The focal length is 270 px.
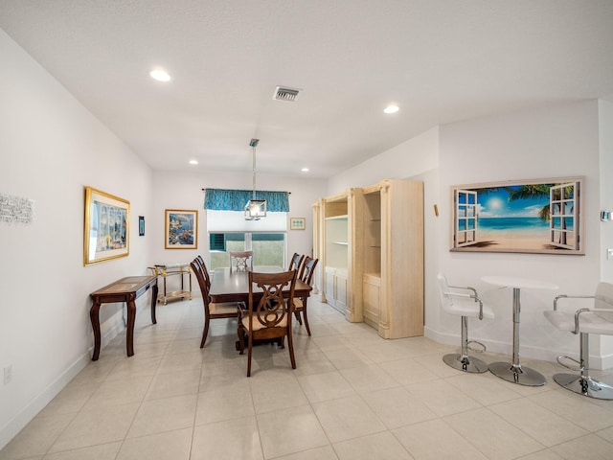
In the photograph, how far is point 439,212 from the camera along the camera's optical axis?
3377 millimetres

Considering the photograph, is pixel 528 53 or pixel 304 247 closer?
pixel 528 53

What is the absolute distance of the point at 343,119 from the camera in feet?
10.3

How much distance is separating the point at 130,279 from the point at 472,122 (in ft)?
15.6

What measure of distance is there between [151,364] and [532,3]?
414 centimetres

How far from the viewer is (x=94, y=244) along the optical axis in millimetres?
2957

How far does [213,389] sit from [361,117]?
3.11m

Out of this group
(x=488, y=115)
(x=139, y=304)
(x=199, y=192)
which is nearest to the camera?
(x=488, y=115)

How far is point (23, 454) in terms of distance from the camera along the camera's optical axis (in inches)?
65.0

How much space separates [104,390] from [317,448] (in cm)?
190

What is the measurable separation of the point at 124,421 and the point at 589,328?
3.72m

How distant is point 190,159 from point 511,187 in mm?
4729

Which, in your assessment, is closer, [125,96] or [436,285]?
[125,96]

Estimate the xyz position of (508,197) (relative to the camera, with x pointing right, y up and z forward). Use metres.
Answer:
(2.23, 0.35, 3.00)

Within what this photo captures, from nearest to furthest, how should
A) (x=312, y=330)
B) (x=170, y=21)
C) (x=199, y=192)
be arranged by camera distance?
(x=170, y=21)
(x=312, y=330)
(x=199, y=192)

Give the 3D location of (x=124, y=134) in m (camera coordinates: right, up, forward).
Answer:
(-2.40, 1.26, 3.58)

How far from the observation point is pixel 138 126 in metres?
3.33

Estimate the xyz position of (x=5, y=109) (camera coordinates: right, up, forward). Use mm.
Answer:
(-1970, 786, 1777)

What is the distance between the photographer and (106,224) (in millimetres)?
3277

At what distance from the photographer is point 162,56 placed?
6.52ft

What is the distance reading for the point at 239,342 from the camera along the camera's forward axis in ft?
10.0

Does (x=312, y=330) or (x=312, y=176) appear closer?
(x=312, y=330)

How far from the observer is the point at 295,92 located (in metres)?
2.51
